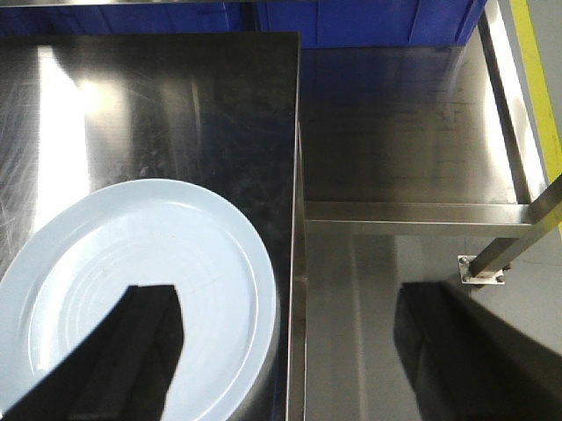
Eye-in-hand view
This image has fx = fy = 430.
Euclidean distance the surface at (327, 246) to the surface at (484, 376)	106.5 centimetres.
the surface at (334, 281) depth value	108.9 centimetres.
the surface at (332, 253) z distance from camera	112.8 centimetres.
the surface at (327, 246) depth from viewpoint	113.7 centimetres.
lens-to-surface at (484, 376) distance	8.0 centimetres.
